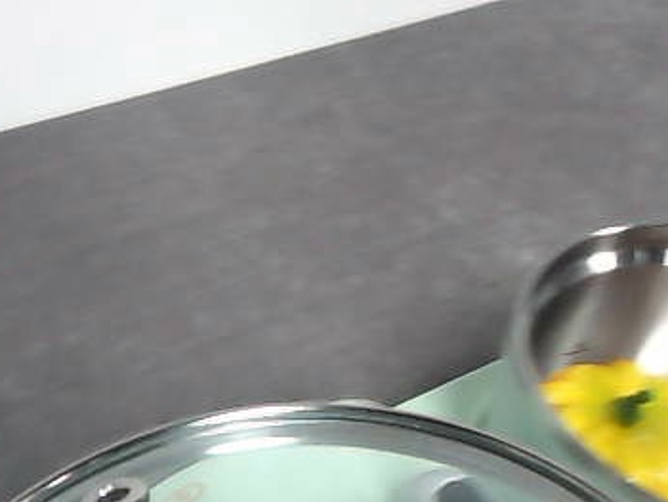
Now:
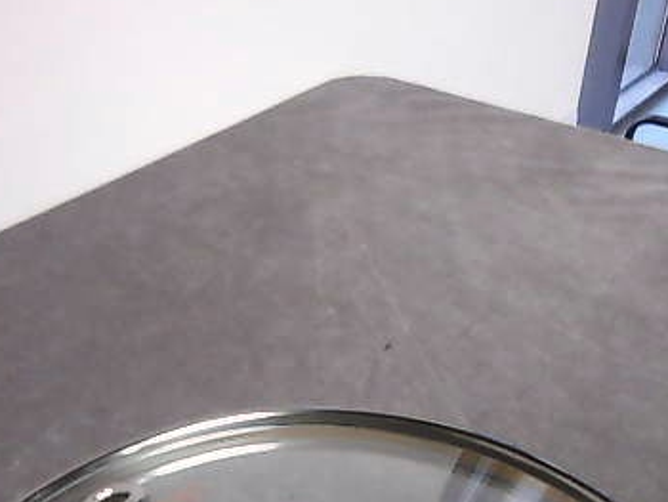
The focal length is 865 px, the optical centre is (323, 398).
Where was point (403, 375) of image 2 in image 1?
out of view
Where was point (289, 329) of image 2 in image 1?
[653, 147]
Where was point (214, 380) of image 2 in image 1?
[589, 170]
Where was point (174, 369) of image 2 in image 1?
[560, 153]
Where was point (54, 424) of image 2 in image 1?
[470, 169]
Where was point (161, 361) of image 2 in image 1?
[550, 145]
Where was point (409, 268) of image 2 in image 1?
out of view
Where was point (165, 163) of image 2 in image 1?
out of view
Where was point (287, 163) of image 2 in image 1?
out of view
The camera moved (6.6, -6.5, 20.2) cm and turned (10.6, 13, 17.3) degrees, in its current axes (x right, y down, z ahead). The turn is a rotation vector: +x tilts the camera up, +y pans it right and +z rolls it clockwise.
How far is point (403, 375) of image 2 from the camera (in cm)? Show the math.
Match in image 1: out of view, so can't triangulate
Depth by eye: about 49.3 cm
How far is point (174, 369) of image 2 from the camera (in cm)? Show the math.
Match in image 1: (560, 153)
Lens distortion: small
Corrected for the turn = (560, 153) rotated by (-10.6, -13, -17.3) degrees = (301, 295)
Shift in x = 301 - 174 = 127 px
Pixels from centre = 301 - 323 = -22 px
Depth = (focal length * move right - pixels from centre * move ahead) / shift = (865 * 6.6 - (-22) * 20.2) / 127 = (5709 - (-444.4)) / 127 = 6153.4 / 127 = 48.5 cm
